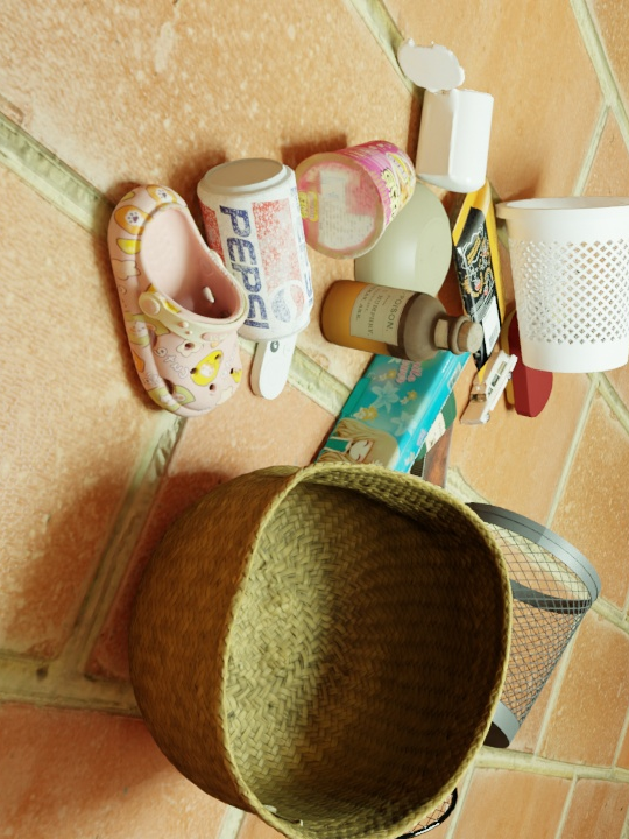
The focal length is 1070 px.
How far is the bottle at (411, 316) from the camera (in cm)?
104.2
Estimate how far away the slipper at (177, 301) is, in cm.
82.4
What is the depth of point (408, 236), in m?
1.110
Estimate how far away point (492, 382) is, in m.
1.379
